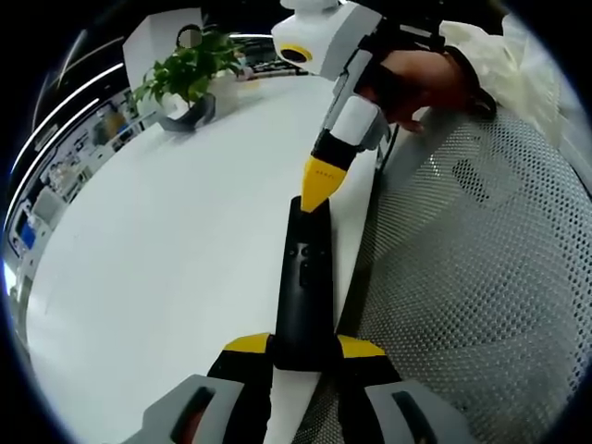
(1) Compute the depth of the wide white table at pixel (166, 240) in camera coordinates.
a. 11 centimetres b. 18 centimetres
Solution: b
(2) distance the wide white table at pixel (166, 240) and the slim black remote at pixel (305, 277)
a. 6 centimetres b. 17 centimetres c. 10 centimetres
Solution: b
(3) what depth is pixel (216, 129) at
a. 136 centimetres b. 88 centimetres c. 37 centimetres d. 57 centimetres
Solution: c
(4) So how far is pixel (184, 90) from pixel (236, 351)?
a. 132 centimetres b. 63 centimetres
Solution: b
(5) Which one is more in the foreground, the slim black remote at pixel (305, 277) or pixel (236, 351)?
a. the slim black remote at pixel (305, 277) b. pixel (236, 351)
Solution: b
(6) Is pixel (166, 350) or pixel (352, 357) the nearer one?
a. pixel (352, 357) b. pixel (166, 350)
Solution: a
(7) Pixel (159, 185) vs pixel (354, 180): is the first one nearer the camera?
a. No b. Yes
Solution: a
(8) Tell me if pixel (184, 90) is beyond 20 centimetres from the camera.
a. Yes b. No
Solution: a
